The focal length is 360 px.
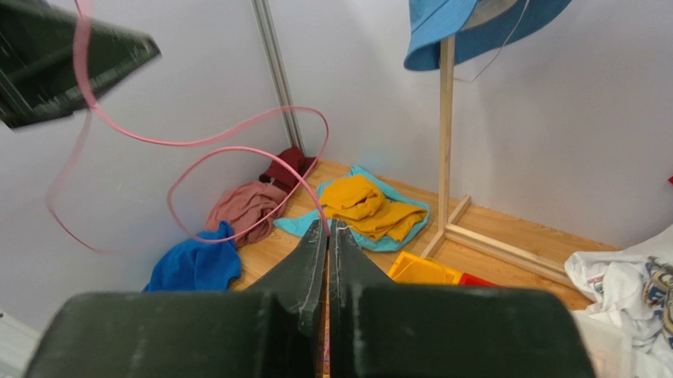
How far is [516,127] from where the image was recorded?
2.328ft

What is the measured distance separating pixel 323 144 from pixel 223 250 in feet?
1.50

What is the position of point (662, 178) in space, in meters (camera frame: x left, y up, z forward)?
(-0.549, 0.018, 0.607)

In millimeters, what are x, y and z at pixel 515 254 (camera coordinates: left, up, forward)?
(-355, -131, 708)

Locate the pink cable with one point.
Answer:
(227,148)

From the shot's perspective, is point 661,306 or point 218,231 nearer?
point 661,306

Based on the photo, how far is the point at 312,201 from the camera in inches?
39.18

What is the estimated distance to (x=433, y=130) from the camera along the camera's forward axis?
83.4 centimetres

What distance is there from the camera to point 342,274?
8.8 cm

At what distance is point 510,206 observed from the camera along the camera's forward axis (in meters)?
0.82

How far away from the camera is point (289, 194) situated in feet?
3.19

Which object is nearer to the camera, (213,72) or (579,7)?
(579,7)

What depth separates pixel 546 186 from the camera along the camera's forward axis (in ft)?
2.43

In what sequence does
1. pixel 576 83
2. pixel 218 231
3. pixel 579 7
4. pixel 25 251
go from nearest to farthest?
pixel 579 7 → pixel 576 83 → pixel 25 251 → pixel 218 231

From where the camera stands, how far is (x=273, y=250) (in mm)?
872

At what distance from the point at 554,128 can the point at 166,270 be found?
88.4cm

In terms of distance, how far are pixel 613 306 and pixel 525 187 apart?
280 millimetres

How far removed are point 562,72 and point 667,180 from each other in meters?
0.25
